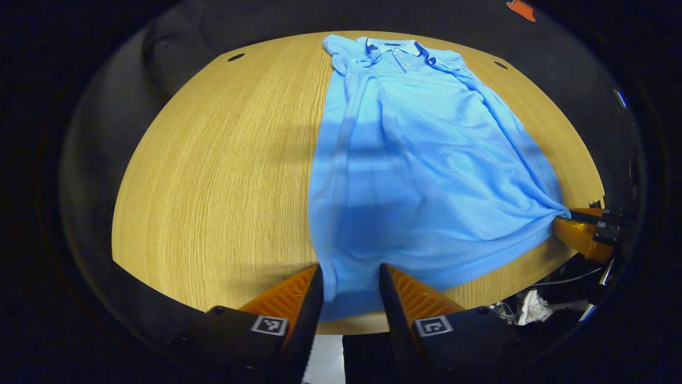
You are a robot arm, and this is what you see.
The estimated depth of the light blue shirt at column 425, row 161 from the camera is 7 inches.
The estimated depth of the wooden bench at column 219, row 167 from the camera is 8 inches.
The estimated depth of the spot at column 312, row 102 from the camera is 9 inches.
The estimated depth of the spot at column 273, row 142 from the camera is 8 inches.
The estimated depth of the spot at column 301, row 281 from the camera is 5 inches.
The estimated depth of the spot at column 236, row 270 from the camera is 6 inches.
